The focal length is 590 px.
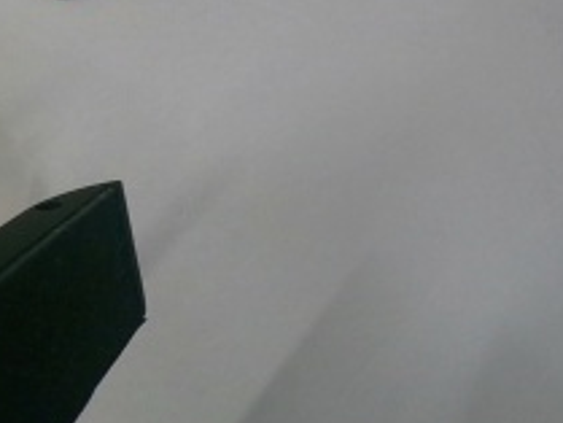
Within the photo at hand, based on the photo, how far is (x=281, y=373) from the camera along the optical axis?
132 mm

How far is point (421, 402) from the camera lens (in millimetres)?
121

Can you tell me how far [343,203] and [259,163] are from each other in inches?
1.11

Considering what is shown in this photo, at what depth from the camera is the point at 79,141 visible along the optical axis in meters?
0.186

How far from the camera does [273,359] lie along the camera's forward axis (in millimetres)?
134

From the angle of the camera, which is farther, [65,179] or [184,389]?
[65,179]

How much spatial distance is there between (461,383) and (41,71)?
166 mm

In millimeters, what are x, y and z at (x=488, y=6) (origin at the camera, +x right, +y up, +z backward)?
(67, 66, -180)

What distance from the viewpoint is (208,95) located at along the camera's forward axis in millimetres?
185

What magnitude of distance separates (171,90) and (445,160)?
8.9 centimetres

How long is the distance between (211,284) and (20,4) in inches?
5.70

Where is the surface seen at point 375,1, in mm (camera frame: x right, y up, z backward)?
(32, 70, -193)

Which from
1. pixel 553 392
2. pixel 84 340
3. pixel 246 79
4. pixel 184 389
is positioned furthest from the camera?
pixel 246 79

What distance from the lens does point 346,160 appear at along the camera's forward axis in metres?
0.160

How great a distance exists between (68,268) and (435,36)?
0.137 meters

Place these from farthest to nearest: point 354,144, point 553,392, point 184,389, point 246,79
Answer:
point 246,79 → point 354,144 → point 184,389 → point 553,392

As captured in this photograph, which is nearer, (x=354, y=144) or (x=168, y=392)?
(x=168, y=392)

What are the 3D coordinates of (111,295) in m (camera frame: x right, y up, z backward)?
(-0.024, -0.012, -0.092)

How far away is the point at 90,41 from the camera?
210 mm

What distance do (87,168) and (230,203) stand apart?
46 mm

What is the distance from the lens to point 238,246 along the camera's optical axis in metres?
0.153

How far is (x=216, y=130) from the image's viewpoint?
176 millimetres
